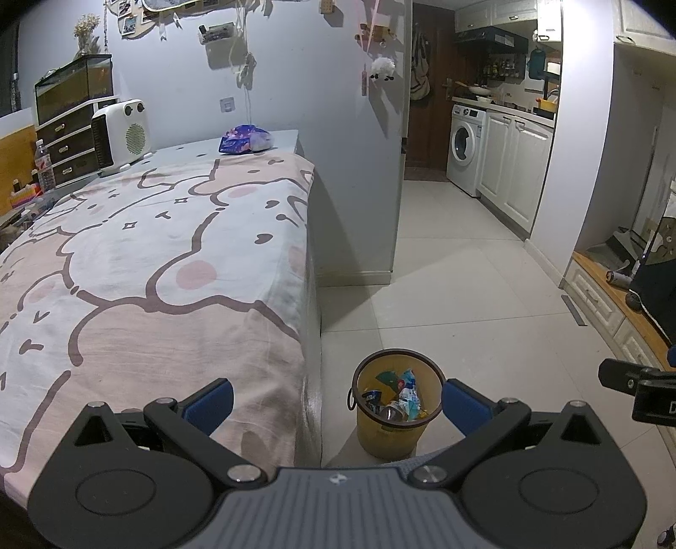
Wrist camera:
Q: Give me the depth of the spot at pixel (321, 148). Use meters. Reply in plain English.
A: In this image, the depth of the spot at pixel (321, 148) is roughly 1.11m.
Q: How far from the camera would you say the bed seen at (148, 262) is in meters? Reply in plain English.
A: The estimated depth of the bed seen at (148, 262) from the camera is 0.31m.
Q: Let me know the depth of the spot at pixel (426, 205). Use meters. Reply in plain English.
A: From the lens, the spot at pixel (426, 205) is about 2.39m away.
